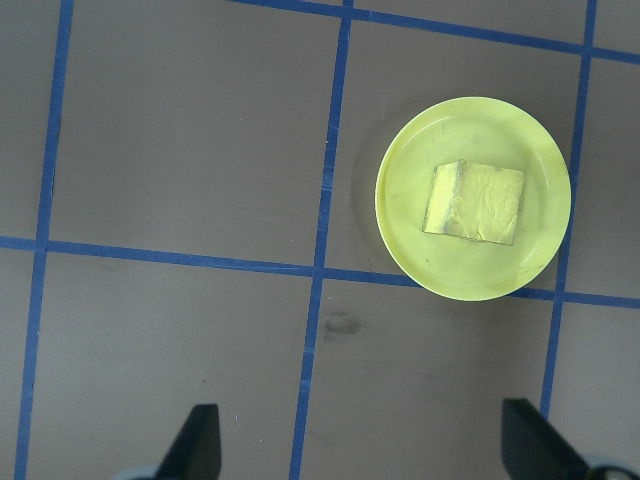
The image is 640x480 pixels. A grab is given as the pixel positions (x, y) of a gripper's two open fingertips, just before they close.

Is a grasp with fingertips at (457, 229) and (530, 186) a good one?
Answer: No

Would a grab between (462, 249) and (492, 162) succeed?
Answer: Yes

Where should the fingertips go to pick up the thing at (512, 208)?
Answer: [[470, 255], [477, 153]]

